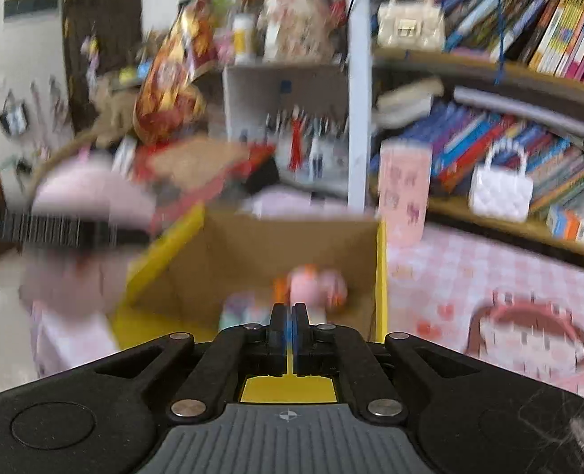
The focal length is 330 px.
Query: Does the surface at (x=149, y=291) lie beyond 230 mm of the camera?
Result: yes
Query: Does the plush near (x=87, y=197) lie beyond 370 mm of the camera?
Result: no
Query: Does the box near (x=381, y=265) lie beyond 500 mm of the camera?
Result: no
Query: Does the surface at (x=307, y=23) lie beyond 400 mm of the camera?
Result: yes
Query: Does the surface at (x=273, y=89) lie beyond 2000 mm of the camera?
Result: no
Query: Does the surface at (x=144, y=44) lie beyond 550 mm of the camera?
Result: yes
